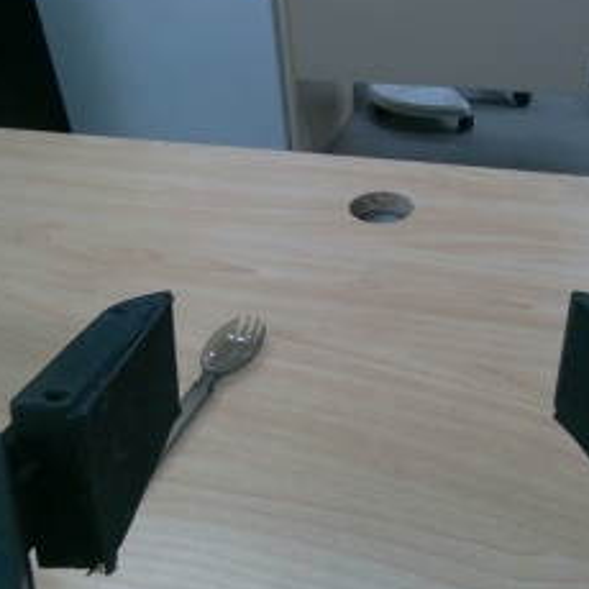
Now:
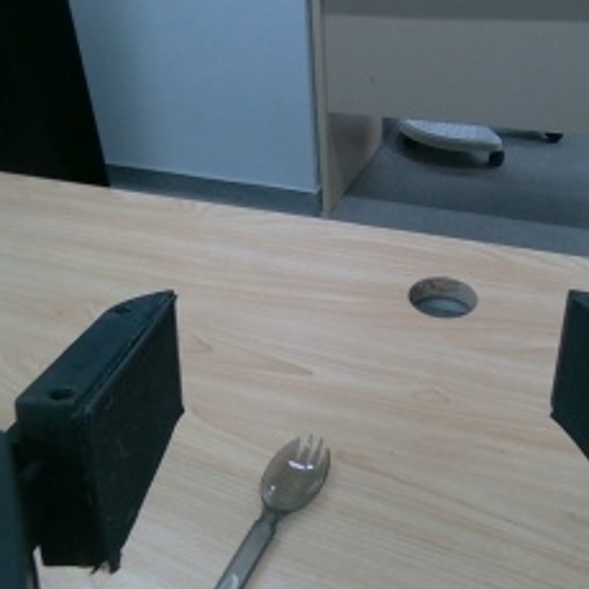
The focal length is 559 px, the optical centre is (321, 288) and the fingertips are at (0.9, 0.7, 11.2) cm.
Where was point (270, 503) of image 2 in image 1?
[208, 367]
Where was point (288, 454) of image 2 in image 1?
[227, 331]
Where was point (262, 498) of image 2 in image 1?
[201, 365]
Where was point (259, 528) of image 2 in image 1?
[197, 388]
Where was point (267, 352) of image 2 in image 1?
[214, 257]
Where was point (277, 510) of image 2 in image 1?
[215, 373]
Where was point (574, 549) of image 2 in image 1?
[483, 391]
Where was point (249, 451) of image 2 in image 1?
[193, 334]
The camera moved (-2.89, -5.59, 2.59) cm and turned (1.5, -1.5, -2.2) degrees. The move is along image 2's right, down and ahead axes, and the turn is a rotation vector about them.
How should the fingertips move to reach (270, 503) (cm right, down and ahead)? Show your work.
Same point in image 1: (208, 367)
Lens distortion: small
With the camera's turn undone = (208, 367) rotated by (-1.5, 1.5, 2.2) degrees = (220, 377)
Parallax in y = 377 − 503 = -126 px
Pixels from centre = 377 − 288 = 89 px
Depth = (focal length × move down − pixels from centre × move ahead) / parallax = (559 × (-5.59) − 89 × 2.59) / (-126) = (-3124.81 − 230.51) / (-126) = -3355.32 / (-126) = 26.6 cm
Right of the camera = (x − centre x) × depth / focal length = (270 − 321) × 26.6 / 559 = -2.4 cm
Down from the camera = (y − centre y) × depth / focal length = (503 − 288) × 26.6 / 559 = 10.2 cm
Offset = (right, down, depth) − fingertips = (-2.4, 10.2, 26.6) − (0.9, 0.7, 11.2) = (-3.3, 9.5, 15.4) cm
Would closing now pinch that exact spot? no
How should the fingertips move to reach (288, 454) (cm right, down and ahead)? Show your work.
Same point in image 1: (227, 331)
Lens distortion: small
With the camera's turn undone = (227, 331) rotated by (-1.5, 1.5, 2.2) degrees = (240, 342)
Parallax in y = 342 − 454 = -112 px
Pixels from centre = 342 − 288 = 54 px
Depth = (focal length × move down − pixels from centre × move ahead) / parallax = (559 × (-5.59) − 54 × 2.59) / (-112) = (-3124.81 − 139.86) / (-112) = -3264.67 / (-112) = 29.1 cm
Right of the camera = (x − centre x) × depth / focal length = (288 − 321) × 29.1 / 559 = -1.7 cm
Down from the camera = (y − centre y) × depth / focal length = (454 − 288) × 29.1 / 559 = 8.6 cm
Offset = (right, down, depth) − fingertips = (-1.7, 8.6, 29.1) − (0.9, 0.7, 11.2) = (-2.6, 7.9, 17.9) cm
Would closing now pinch that exact spot? no
